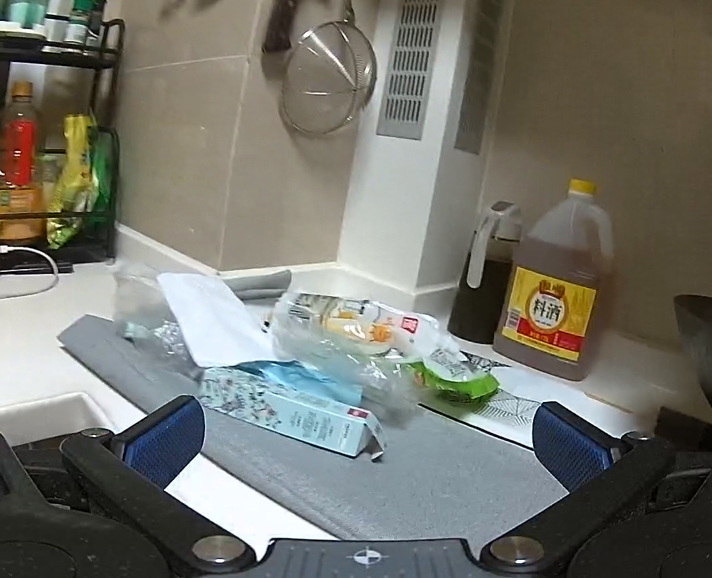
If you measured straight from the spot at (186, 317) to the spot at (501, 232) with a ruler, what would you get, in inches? roughly 16.5 inches
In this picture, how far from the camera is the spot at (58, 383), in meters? roughly 0.385 meters
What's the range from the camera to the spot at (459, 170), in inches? roughly 27.0 inches
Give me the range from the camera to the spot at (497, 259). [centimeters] roughly 65.2 centimeters
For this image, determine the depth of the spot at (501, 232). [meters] roughly 0.653 meters
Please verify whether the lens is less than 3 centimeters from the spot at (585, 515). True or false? false
